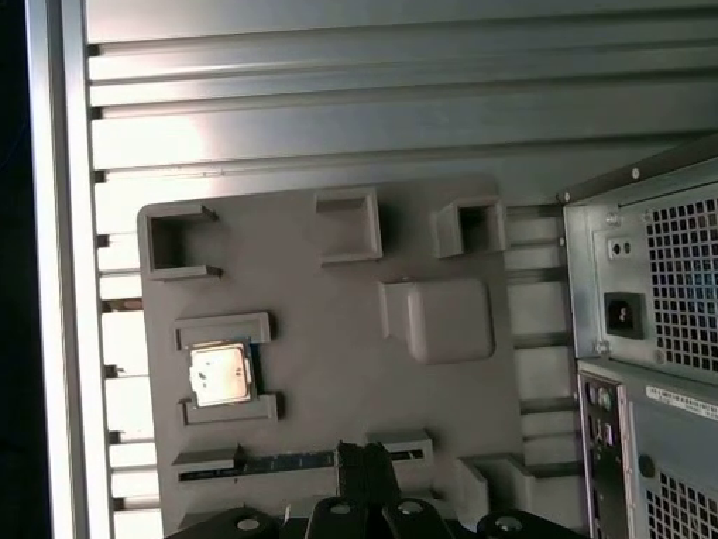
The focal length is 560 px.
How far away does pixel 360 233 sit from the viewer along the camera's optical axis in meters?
0.335

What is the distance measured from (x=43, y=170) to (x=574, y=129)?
330 millimetres

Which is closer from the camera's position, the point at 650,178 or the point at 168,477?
the point at 650,178

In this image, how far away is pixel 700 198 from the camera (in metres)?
0.247

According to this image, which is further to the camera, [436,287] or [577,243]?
[577,243]

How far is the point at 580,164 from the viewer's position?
1.164ft

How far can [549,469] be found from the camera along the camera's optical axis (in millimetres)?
349

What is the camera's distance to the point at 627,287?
30.9cm

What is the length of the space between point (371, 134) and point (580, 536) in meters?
0.278

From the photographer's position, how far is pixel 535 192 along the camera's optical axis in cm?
35.2

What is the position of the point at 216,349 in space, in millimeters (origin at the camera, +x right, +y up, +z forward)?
(-81, -46, 315)

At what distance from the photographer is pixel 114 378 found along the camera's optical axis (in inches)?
12.98

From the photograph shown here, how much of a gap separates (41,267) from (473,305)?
26.7cm

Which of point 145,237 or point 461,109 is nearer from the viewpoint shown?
point 145,237

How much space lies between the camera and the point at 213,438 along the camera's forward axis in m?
0.326

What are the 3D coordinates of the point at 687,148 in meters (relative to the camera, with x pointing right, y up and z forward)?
(0.131, 0.048, 0.230)

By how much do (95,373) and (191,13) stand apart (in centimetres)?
23.0
